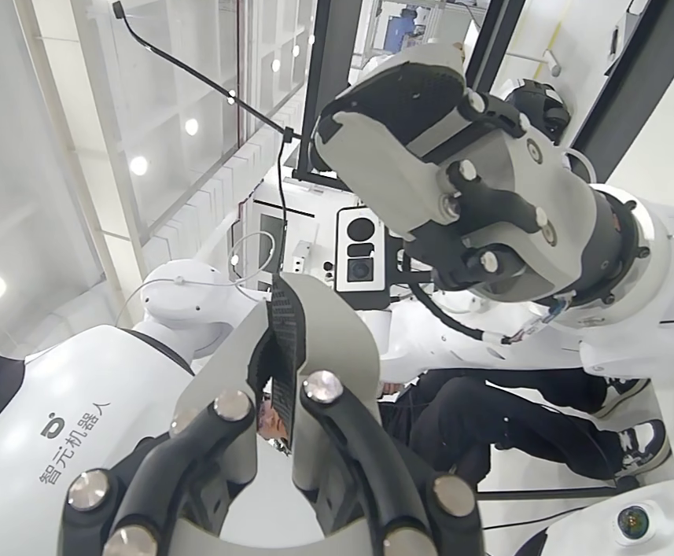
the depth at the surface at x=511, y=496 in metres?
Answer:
1.10 m
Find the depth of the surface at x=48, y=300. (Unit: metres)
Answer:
3.54 m
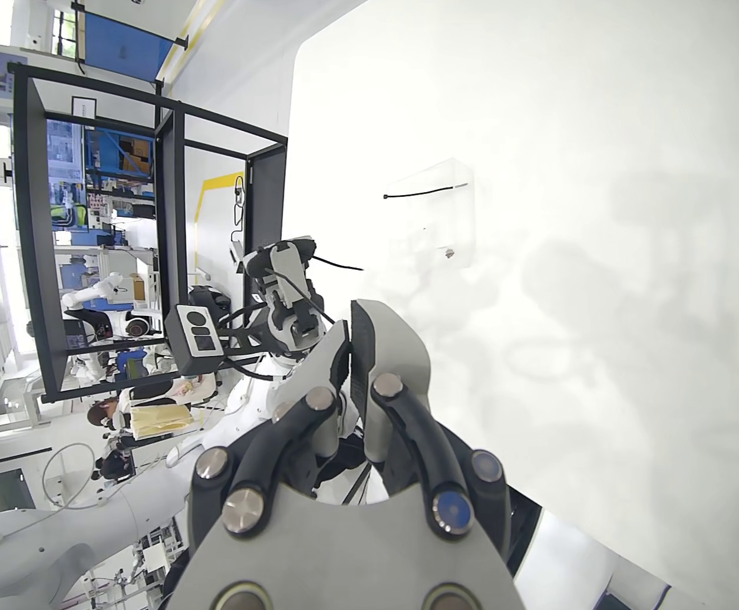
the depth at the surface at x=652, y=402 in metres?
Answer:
0.23 m
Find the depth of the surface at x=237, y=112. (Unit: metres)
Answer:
2.27 m
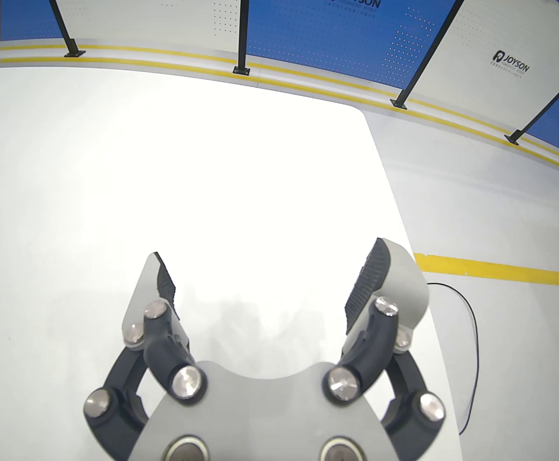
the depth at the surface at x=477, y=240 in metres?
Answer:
1.23 m
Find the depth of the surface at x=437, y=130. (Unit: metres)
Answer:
1.78 m
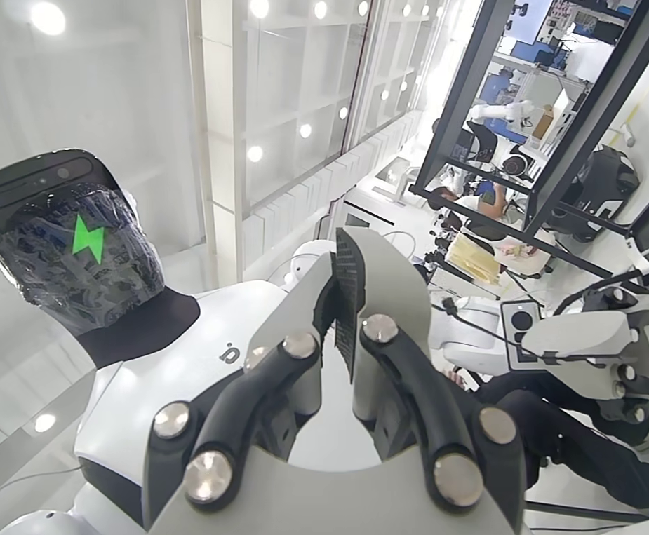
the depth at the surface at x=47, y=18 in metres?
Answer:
2.36 m
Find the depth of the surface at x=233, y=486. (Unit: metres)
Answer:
0.06 m
